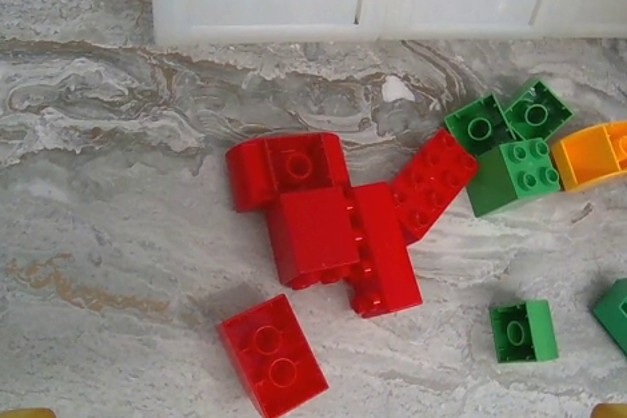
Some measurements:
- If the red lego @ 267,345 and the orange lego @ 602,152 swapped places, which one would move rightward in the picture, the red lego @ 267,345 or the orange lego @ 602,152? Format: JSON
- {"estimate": "the red lego"}
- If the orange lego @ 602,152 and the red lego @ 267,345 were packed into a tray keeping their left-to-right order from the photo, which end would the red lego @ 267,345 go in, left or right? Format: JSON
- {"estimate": "left"}
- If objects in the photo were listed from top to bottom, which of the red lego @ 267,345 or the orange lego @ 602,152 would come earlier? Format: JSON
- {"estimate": "the orange lego"}
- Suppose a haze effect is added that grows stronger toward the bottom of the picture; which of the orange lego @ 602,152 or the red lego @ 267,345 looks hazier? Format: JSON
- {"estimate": "the red lego"}
